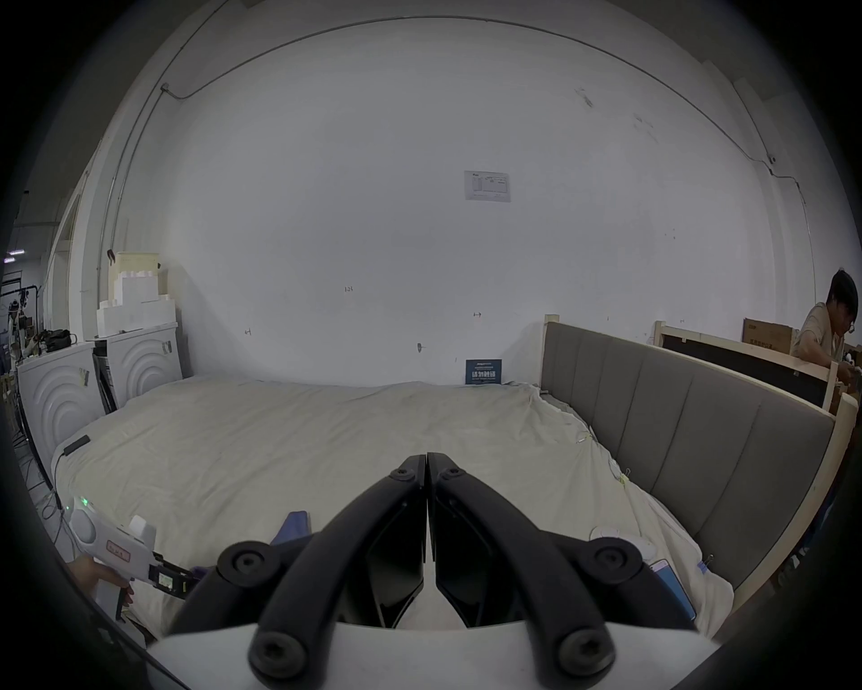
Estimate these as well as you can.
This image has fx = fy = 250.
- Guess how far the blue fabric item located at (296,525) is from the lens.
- About 36.5cm
